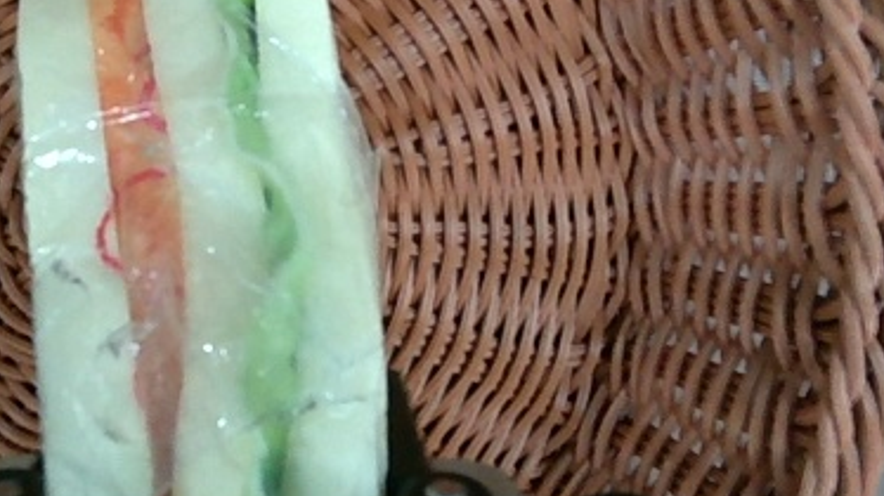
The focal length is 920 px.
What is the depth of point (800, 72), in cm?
15.7
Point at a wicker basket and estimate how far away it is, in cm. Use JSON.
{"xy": [634, 67], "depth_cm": 19.2}
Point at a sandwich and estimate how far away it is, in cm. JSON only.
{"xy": [199, 185], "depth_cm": 12.6}
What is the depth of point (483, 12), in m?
0.191
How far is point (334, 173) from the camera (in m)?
0.131
